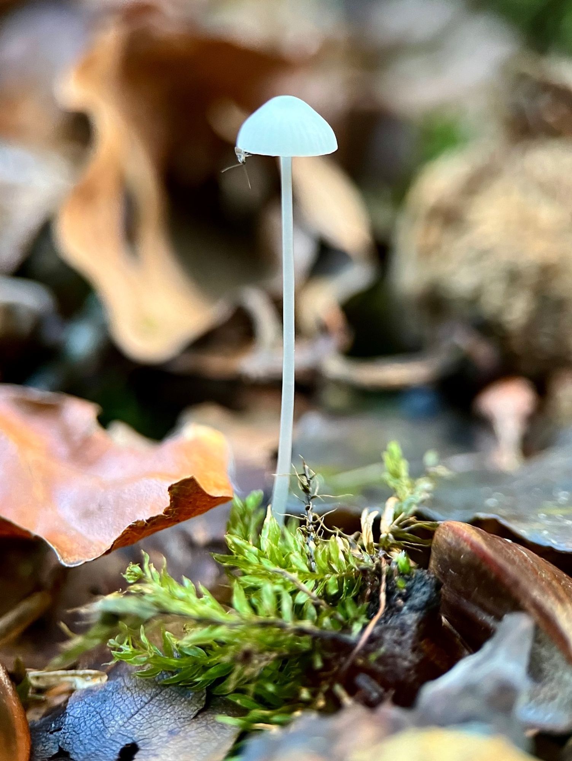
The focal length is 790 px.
Sanity check: how long is the long thin white stem really?

0.038 meters.

Do you know how wide the long thin white stem is?

0.001 meters.

How big is the tiny white mushroom located at [285, 144] along its longest side?

0.041 meters.

Please identify which of the thin twig located at [372, 622] and the small pink mushroom in background located at [508, 417] is nearest the camera.

The thin twig.

For this image, determine the depth of the tiny white mushroom located at [285, 144].

0.074 meters.

Estimate depth: the long thin white stem.

0.083 meters.

